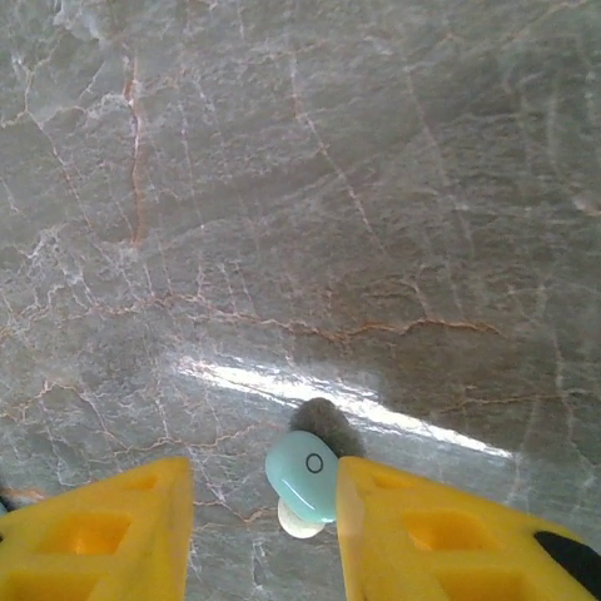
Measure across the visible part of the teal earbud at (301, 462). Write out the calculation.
Physical span ≈ 1.9 cm
Endpoints: (299, 518), (303, 430)
Apparent span = √((303 − 299)² + (518 − 430)²) = 88 px
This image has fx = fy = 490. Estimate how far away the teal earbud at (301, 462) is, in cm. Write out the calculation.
Distance from the camera = focal length × physical span / apparent span = 490 × 1.9 / 88 = 10.6 cm
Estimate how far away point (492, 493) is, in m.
0.10
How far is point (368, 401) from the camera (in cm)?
10.7
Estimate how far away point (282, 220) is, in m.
0.10
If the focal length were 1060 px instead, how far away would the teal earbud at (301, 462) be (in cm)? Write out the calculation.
Distance from the camera = focal length × physical span / apparent span = 1060 × 1.9 / 88 = 22.9 cm
